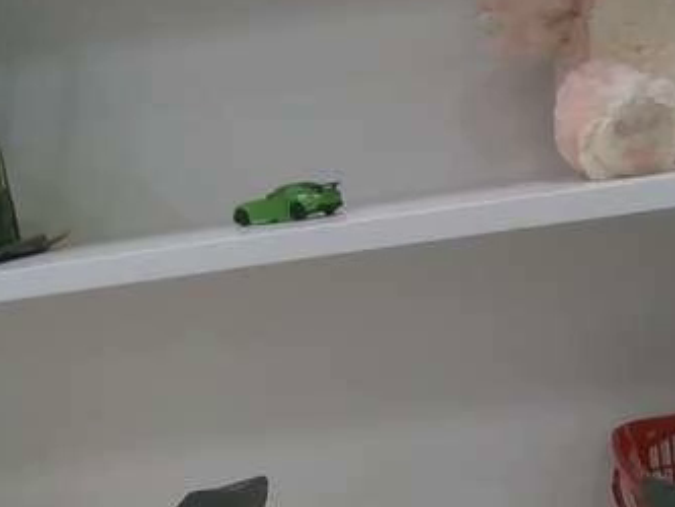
Need depth of the point at [104, 408] from the camera.
[A] 76 cm
[B] 47 cm
A
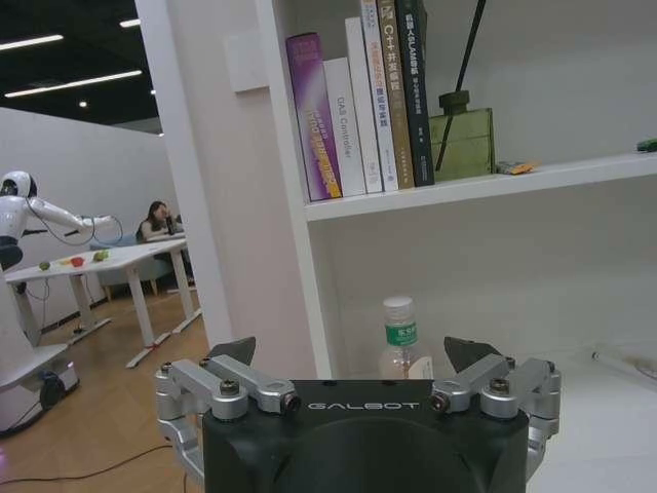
Need depth of the point at [569, 168] from the camera.
[A] 22 cm
[B] 213 cm
[C] 100 cm
[D] 46 cm
D
